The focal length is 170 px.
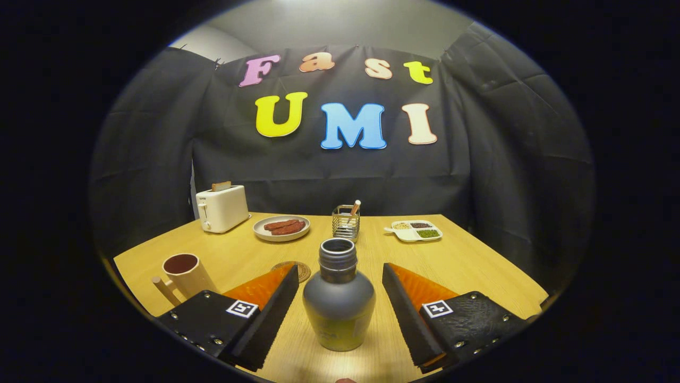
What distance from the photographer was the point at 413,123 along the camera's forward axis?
0.71 meters

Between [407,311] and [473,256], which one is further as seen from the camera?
[473,256]

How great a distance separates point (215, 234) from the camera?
457mm

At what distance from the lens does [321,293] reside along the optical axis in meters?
0.11

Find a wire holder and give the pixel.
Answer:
(346,222)

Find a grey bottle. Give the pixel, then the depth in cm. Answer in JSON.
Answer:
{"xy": [339, 298], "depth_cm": 10.6}

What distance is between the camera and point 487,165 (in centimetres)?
52.3

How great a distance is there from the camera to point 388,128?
73.5 centimetres

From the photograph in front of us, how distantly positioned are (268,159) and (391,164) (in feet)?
1.97

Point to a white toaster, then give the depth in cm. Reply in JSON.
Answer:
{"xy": [222, 208], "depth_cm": 47.0}

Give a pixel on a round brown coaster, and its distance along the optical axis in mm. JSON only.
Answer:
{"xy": [304, 272], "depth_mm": 303}

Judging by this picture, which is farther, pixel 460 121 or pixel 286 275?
pixel 460 121

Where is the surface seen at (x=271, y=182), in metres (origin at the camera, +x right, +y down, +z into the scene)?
(-0.368, -0.091, 0.817)

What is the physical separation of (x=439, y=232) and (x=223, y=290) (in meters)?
0.56

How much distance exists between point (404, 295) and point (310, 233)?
0.42 meters

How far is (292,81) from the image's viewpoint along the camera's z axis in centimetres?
73.7

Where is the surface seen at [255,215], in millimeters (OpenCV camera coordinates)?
(-364, 79, 637)

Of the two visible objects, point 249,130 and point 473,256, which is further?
point 249,130

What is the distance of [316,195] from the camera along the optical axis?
0.81 m

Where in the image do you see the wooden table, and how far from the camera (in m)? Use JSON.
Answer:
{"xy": [468, 260], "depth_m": 0.298}

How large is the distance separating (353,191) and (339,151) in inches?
8.68

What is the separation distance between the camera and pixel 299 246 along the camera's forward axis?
16.28 inches

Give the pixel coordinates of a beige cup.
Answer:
(183, 274)
